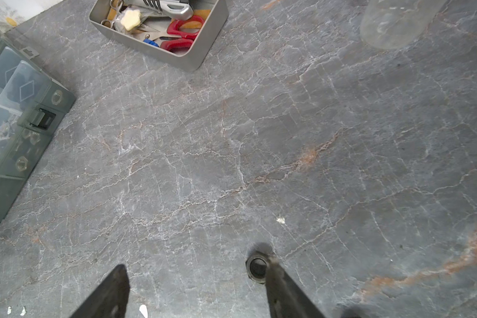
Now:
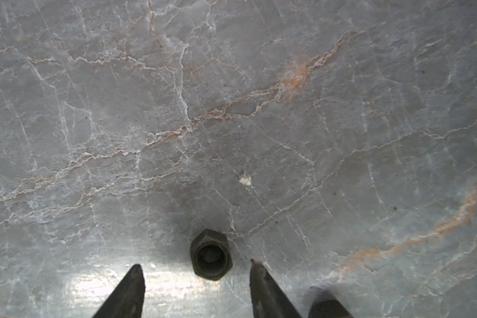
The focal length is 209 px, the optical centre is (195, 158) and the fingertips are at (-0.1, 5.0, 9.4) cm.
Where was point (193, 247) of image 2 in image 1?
[248, 262]
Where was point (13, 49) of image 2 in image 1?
[158, 150]
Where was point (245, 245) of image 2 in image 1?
[283, 264]
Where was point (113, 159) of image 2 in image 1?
[202, 205]
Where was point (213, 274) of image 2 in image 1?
[262, 281]
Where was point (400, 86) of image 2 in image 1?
[387, 158]
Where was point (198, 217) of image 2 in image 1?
[251, 243]
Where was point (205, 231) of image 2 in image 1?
[255, 252]
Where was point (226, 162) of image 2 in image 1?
[268, 208]
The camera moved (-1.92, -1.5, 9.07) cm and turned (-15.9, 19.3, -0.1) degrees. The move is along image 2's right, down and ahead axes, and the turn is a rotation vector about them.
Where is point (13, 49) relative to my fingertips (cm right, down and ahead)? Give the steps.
Match in image 1: (158, 150)
Lens distortion: small
With the camera's turn undone = (158, 150) rotated by (15.9, -19.3, 0.1) degrees = (72, 84)
Parallax in x = 72 - 13 = 59 px
Pixels from centre = 72 - 195 = -123 px
Depth = (focal length * move right - pixels from centre * move ahead) / parallax = (209 * (-1.92) - (-123) * 9.07) / 59 = (-401.28 - (-1115.61)) / 59 = 714.33 / 59 = 12.1 cm
Right of the camera ~ -10.7 cm
Down from the camera ~ -6.0 cm
From the fingertips = (right, down, depth) - fingertips = (-10.7, -6.0, 12.1) - (-0.1, 5.0, 9.4) = (-10.6, -11.0, 2.7) cm
Between the fingers? no
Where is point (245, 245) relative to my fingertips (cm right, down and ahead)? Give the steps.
Match in image 1: (283, 264)
Lens distortion: small
With the camera's turn undone = (283, 264) rotated by (15.9, -19.3, 0.1) degrees = (203, 193)
Parallax in y = 193 - 245 = -52 px
Pixels from centre = 193 - 158 = 35 px
Depth = (focal length * move down - pixels from centre * move ahead) / parallax = (209 * (-1.5) - 35 * 9.07) / (-52) = (-313.5 - 317.45) / (-52) = -630.95 / (-52) = 12.1 cm
Right of the camera ~ 2.9 cm
Down from the camera ~ 4.7 cm
From the fingertips = (right, down, depth) - fingertips = (2.9, 4.7, 12.1) - (-0.1, 5.0, 9.4) = (3.0, -0.3, 2.7) cm
Between the fingers? no
